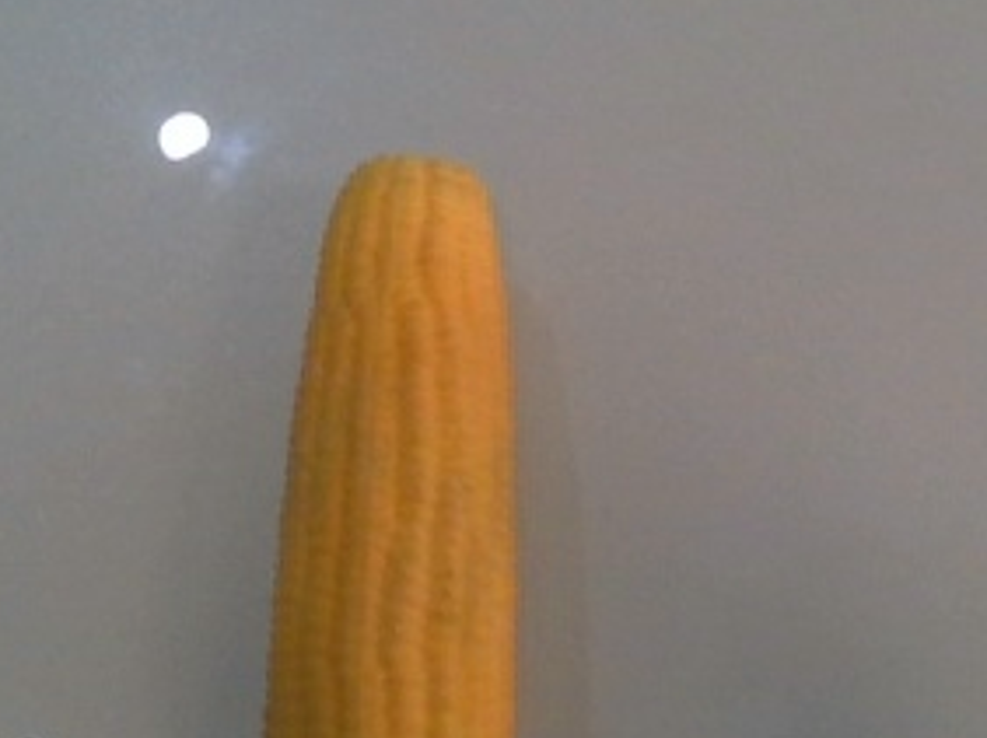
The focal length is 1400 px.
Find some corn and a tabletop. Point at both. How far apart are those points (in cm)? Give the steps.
Corn: pixel (397, 515), depth ≈ 27.0 cm
Tabletop: pixel (974, 337), depth ≈ 33.9 cm
Difference across the image ≈ 14.1 cm
Depth difference = 33.9 - 27.0 = 6.9 cm
Straight-line distance = sqrt(difference across the image^2 + depth difference^2) = sqrt(14.1^2 + 6.9^2) = 15.7 cm
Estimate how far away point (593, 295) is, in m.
0.344
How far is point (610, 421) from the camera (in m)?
0.333
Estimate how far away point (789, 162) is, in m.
0.356
